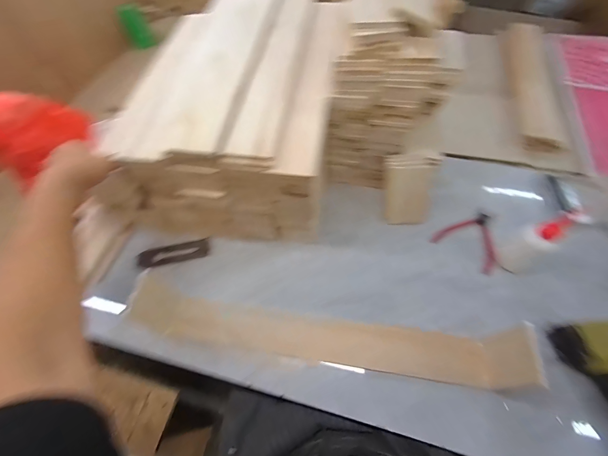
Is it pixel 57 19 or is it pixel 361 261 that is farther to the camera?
pixel 57 19

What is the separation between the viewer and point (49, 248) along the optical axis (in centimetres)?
28.3

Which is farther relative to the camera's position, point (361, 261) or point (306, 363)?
point (361, 261)

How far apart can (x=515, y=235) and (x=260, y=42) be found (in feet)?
2.129

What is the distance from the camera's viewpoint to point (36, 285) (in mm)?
255

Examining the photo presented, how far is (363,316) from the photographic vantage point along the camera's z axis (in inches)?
23.09

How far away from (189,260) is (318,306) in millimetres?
285

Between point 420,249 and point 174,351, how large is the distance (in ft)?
1.644

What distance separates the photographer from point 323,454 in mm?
456

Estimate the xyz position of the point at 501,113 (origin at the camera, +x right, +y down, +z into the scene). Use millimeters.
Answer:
(515, -301, 729)

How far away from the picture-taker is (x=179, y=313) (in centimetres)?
50.8

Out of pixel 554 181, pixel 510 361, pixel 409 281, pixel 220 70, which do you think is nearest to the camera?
pixel 510 361

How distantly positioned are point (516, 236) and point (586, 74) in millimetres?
766

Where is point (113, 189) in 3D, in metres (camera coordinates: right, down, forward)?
(-0.316, -0.064, 0.464)

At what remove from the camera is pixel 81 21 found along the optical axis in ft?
3.057

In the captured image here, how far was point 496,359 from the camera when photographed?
0.442 m

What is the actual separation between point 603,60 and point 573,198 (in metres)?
0.636

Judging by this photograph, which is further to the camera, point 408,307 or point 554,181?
point 554,181

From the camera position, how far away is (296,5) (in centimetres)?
62.8

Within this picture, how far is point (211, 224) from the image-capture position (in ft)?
1.900

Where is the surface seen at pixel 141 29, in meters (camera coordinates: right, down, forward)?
(-0.612, -0.745, 1.049)

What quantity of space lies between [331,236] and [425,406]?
1.125ft

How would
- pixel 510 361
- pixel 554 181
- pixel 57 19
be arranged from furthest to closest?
1. pixel 57 19
2. pixel 554 181
3. pixel 510 361
